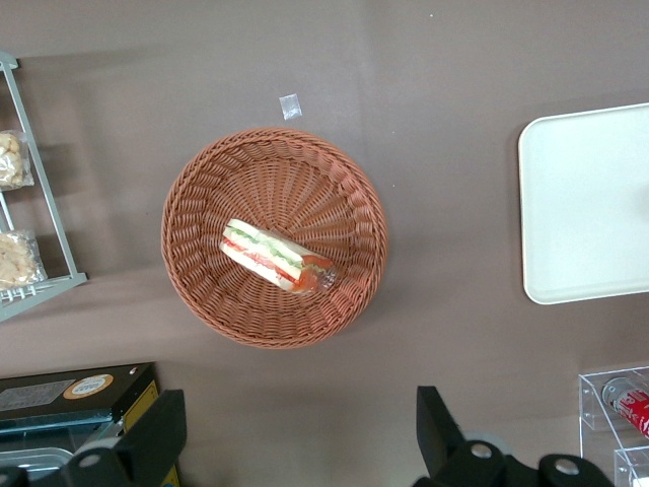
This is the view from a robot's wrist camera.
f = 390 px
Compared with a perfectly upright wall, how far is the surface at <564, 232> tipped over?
About 90°.
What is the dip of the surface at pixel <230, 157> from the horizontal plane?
About 62°.
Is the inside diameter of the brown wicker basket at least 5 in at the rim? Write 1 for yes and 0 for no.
1
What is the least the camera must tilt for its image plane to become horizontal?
About 11°.
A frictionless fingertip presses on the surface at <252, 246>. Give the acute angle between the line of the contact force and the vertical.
About 42°.
